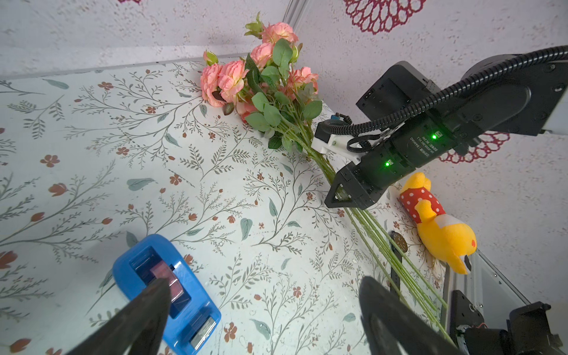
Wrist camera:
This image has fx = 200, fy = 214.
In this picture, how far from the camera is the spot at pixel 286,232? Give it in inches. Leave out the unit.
12.6
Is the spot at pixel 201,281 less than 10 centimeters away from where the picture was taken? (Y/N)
N.
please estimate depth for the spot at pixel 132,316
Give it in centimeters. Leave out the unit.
6.9
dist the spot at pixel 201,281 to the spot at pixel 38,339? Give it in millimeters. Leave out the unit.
136
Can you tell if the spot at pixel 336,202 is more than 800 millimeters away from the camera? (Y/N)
N.
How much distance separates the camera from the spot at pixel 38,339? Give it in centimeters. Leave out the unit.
16.9
